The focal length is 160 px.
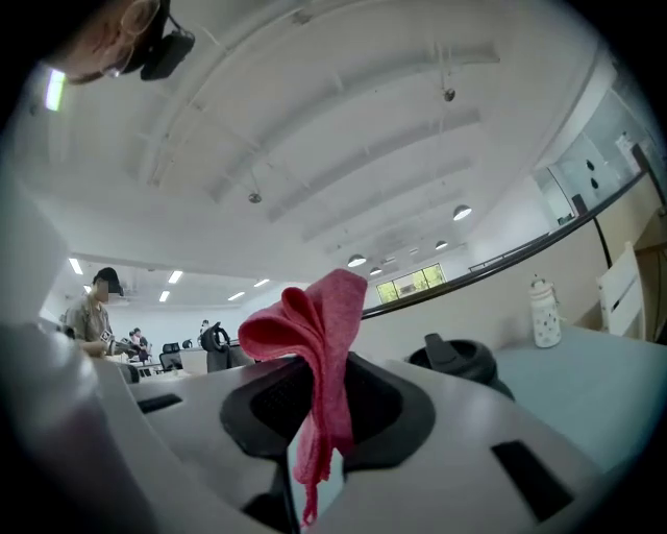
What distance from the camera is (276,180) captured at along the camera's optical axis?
8.621ft

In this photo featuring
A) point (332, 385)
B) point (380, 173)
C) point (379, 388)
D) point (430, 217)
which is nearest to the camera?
point (379, 388)

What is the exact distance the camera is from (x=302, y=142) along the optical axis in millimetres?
2084

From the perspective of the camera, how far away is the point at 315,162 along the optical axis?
8.414ft

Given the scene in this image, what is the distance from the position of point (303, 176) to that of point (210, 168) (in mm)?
1702

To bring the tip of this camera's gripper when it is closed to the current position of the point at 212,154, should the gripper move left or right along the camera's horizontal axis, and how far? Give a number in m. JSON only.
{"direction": "left", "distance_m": 1.757}

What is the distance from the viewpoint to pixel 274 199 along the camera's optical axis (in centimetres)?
305.0

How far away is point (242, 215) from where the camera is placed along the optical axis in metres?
3.023

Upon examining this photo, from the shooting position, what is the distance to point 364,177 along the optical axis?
3179 mm

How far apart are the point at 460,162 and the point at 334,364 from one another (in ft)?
17.543

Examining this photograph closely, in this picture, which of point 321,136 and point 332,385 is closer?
point 332,385

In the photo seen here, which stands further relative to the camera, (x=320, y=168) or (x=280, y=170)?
(x=320, y=168)

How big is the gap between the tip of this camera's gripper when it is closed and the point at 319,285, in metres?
0.044

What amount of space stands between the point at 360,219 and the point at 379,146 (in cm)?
209.6

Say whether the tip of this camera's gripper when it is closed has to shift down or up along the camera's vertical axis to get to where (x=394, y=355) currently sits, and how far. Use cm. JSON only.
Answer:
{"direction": "down", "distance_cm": 22.0}

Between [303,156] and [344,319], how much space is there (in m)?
3.125

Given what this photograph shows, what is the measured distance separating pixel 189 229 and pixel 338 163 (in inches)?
119.56

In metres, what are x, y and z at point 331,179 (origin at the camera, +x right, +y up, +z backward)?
(-0.009, 1.905, -2.939)

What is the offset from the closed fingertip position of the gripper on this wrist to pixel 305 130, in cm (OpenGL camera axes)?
(-39.6, 221.4, -178.6)

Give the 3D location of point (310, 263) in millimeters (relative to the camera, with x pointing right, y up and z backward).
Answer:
(-710, 302, -4942)

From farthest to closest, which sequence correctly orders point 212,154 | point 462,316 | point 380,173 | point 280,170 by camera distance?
1. point 380,173
2. point 280,170
3. point 212,154
4. point 462,316

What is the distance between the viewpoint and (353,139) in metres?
2.285

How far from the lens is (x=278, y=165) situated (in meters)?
2.354

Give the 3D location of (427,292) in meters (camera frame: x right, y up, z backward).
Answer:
(0.323, -0.067, -0.483)

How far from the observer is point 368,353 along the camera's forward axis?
50.4 cm

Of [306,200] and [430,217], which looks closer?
[306,200]

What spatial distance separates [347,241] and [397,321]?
4.874m
